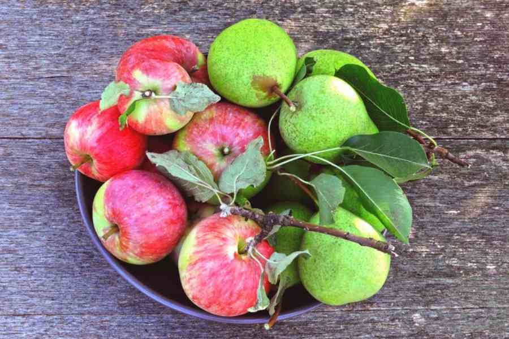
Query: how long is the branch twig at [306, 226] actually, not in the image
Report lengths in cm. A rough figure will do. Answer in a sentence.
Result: The length of the branch twig at [306, 226] is about 12cm.
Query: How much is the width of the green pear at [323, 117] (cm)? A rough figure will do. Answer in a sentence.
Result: The width of the green pear at [323, 117] is 7cm.
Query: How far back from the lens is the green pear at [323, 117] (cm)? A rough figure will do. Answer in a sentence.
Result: The green pear at [323, 117] is at a depth of 55cm.
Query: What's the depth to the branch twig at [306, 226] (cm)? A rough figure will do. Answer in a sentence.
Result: The camera is separated from the branch twig at [306, 226] by 50cm.
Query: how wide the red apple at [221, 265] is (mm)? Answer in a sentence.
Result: Side to side, the width of the red apple at [221, 265] is about 77mm.
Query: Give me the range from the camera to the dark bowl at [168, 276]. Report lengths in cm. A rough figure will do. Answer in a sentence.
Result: The camera sees the dark bowl at [168, 276] at a depth of 61cm.
